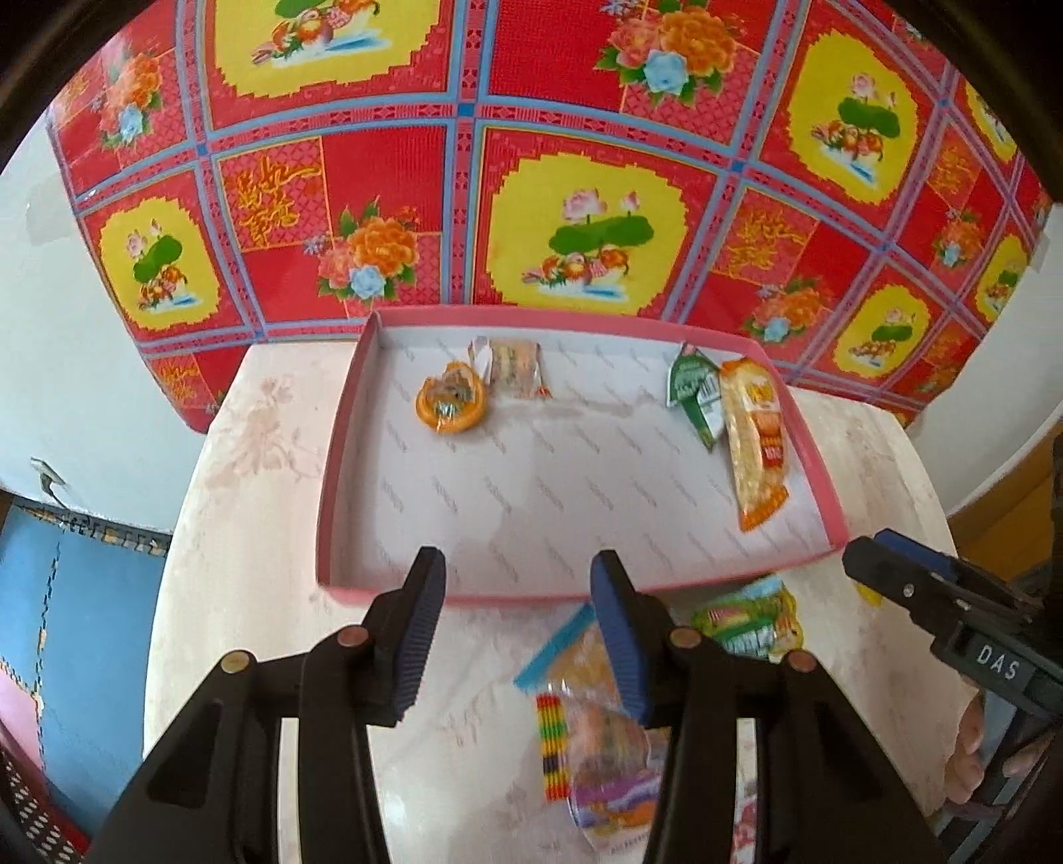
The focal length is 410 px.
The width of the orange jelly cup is 41mm.
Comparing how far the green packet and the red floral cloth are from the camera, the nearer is the red floral cloth.
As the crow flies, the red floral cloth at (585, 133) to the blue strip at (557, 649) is 245mm.
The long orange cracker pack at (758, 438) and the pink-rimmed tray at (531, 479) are 132mm apart.
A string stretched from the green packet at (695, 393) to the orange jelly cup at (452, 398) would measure 148mm.
